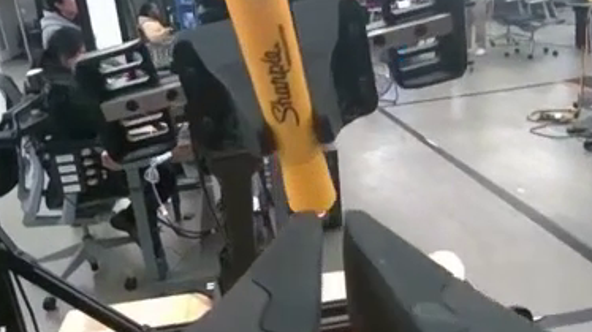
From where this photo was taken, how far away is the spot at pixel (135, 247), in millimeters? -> approximately 2771 mm
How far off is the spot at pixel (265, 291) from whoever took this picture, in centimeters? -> approximately 6.9 cm
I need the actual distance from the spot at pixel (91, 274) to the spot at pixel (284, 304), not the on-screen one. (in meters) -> approximately 2.850 m
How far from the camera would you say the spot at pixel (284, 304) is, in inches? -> approximately 2.6 in
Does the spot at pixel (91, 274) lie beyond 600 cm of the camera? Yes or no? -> no
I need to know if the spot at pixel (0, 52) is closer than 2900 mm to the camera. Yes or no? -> no
